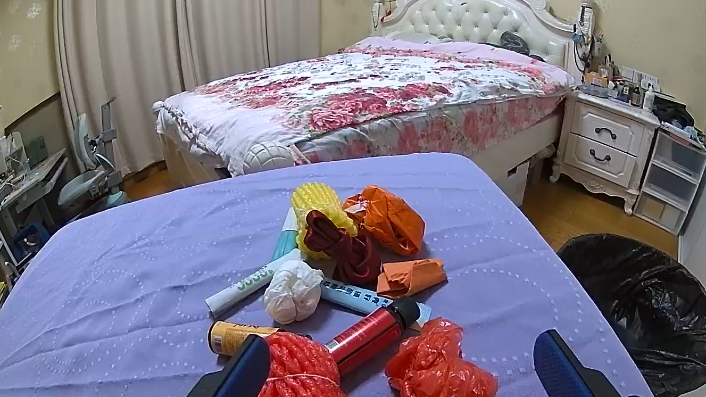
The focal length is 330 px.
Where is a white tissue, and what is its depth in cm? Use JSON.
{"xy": [291, 298], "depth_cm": 20.5}
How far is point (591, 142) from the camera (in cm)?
146.5
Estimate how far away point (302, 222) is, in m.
0.255
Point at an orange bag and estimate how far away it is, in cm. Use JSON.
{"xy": [448, 395], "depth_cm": 13.5}
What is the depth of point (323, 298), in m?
0.237
